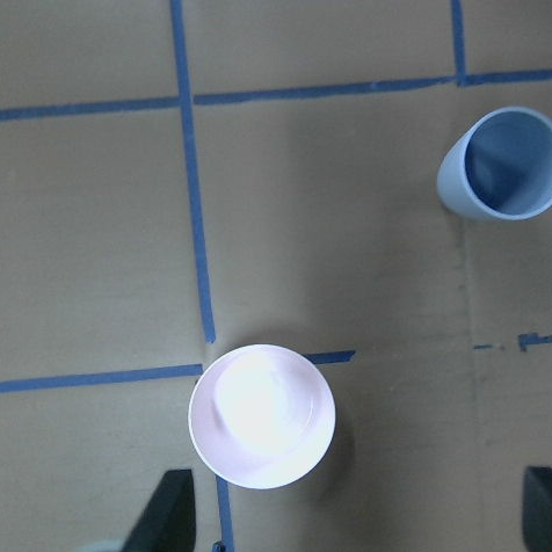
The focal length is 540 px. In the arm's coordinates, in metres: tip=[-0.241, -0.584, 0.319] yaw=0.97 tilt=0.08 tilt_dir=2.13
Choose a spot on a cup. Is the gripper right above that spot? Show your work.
Cup: pixel (506, 171)
Where the gripper would land: (322, 334)
Gap right in the picture: about 0.155 m
Gap up in the picture: about 0.140 m
Picture right, in the arm's axes = (cos(yaw), sin(yaw)) = (cos(0.97), sin(0.97)) = (0.565, 0.825)
Picture up, in the arm's axes = (-sin(yaw), cos(yaw)) = (-0.825, 0.565)
Move = gap right * picture right + gap up * picture up = 0.155 * (0.565, 0.825) + 0.140 * (-0.825, 0.565) = (-0.028, 0.207) m
Goal = tip + move = (-0.241, -0.584) + (-0.028, 0.207) = (-0.269, -0.377) m
Distance to move = sqrt((-0.028)^2 + 0.207^2) = 0.209 m
Lined up (within 0.02 m)? 0.209 >= 0.02, so no
